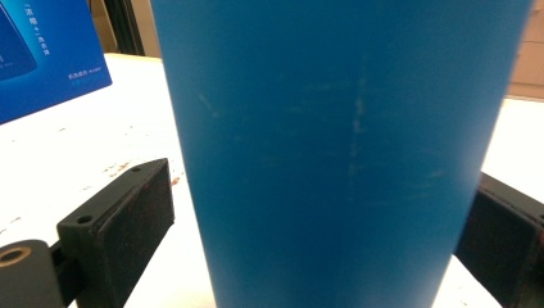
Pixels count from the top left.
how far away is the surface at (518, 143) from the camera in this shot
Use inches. Approximately 9.8in
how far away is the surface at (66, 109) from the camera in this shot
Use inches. Approximately 13.9in
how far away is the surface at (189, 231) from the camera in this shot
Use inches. Approximately 6.9in
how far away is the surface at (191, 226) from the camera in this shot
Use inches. Approximately 7.1in
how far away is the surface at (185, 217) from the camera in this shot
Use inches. Approximately 7.3in
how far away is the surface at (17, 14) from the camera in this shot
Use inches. Approximately 12.2in
